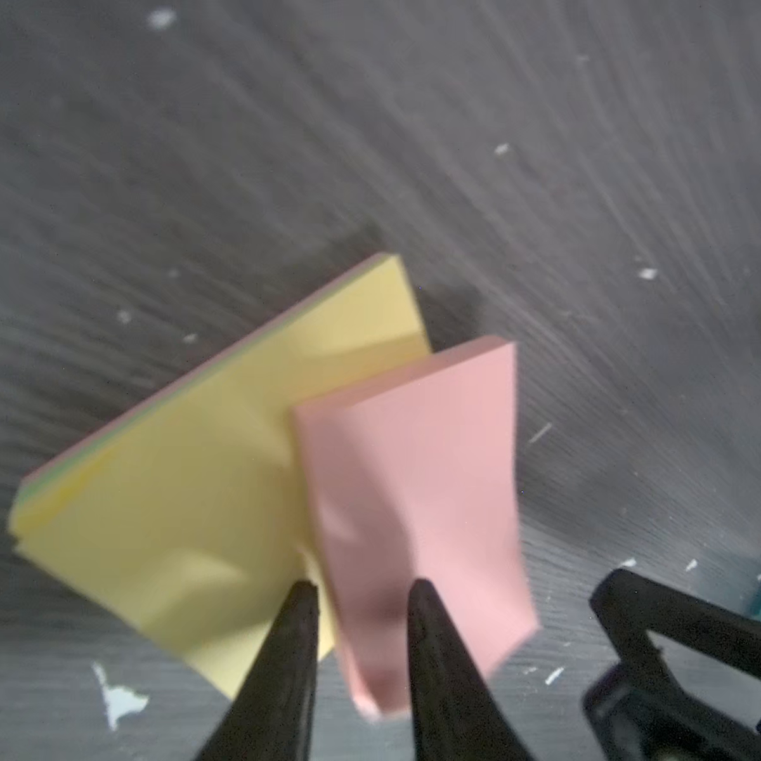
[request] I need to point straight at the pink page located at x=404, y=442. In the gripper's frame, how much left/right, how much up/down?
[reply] 1.0 cm right, 3.8 cm up
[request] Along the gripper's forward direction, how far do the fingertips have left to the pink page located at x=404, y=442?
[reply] 0.6 cm
